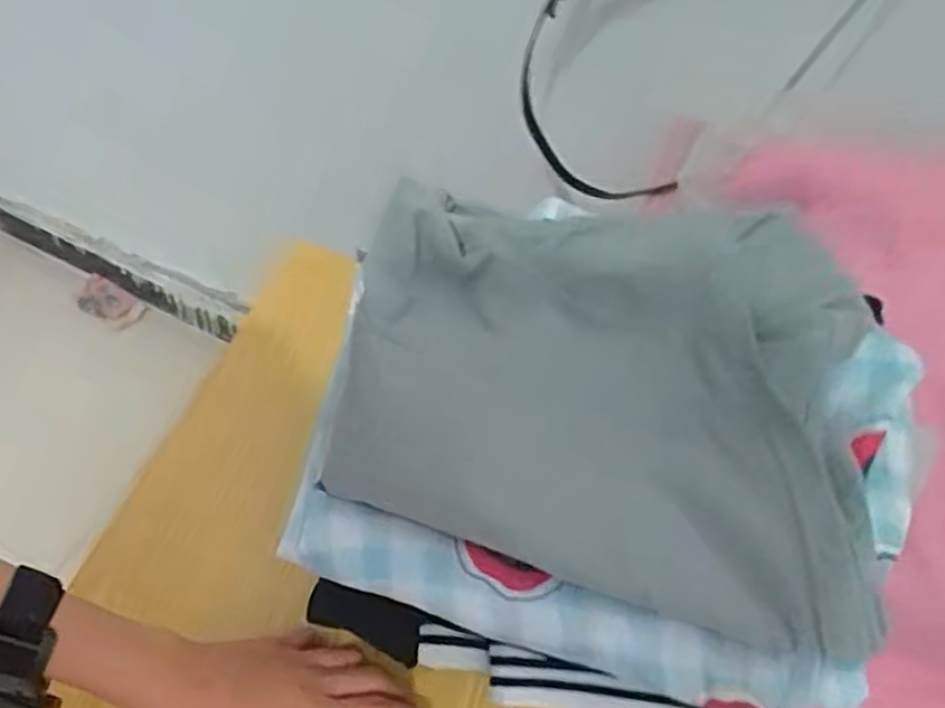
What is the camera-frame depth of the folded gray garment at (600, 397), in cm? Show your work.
Opposite edges: (318, 475), (860, 475)
Real span across the view ≈ 26.1 cm
Apparent span = 860 − 318 = 542 px
Focal length ≈ 770 px
Depth = focal length × real span ÷ apparent span = 770 × 26.1 ÷ 542 = 37.1 cm
